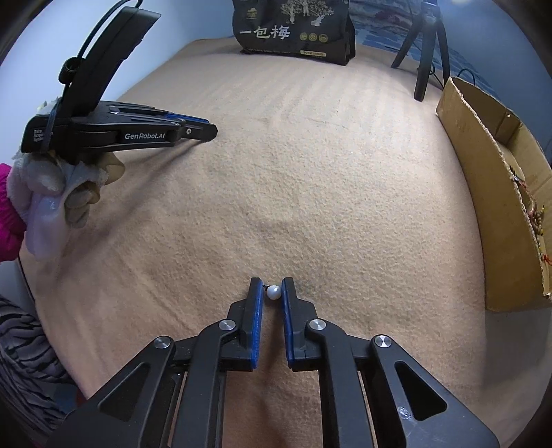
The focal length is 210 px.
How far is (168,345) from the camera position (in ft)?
0.204

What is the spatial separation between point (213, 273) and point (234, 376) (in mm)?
69

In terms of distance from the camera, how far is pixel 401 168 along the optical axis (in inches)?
5.98

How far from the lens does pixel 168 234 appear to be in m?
0.153

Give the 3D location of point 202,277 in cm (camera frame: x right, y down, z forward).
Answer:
(-4.6, 3.3, 13.4)

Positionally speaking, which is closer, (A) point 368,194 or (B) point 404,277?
(B) point 404,277

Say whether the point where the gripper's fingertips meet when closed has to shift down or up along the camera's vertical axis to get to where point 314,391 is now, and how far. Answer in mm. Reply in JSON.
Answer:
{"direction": "down", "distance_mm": 58}

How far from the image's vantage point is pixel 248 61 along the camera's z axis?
0.297 meters

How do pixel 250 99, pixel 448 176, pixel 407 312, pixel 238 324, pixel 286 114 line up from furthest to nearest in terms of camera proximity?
1. pixel 250 99
2. pixel 286 114
3. pixel 448 176
4. pixel 407 312
5. pixel 238 324

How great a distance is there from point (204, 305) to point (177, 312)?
22 millimetres

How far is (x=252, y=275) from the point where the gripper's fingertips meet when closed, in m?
0.015

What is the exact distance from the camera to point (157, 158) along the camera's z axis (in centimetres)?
19.8

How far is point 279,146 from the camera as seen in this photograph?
6.96 inches

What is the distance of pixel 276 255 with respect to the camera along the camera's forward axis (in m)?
0.134

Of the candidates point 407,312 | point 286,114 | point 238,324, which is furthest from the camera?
point 286,114

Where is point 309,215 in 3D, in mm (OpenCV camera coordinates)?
(26, -10, 143)

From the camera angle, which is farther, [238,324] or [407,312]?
[407,312]

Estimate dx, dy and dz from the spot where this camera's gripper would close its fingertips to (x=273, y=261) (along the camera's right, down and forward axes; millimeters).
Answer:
(0, -16, 4)

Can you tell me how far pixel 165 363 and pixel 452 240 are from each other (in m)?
0.189

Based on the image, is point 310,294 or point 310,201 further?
point 310,201

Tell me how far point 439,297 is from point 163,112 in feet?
0.926

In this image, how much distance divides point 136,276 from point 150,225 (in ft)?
0.148

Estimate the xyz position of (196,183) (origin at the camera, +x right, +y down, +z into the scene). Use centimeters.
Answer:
(-6.4, -3.9, 17.1)

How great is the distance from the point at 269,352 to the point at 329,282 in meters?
0.056

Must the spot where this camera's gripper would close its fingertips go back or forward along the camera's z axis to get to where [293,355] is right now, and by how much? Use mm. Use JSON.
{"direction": "back", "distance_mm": 63}

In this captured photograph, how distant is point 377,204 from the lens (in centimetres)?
14.0

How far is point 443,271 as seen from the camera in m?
0.111
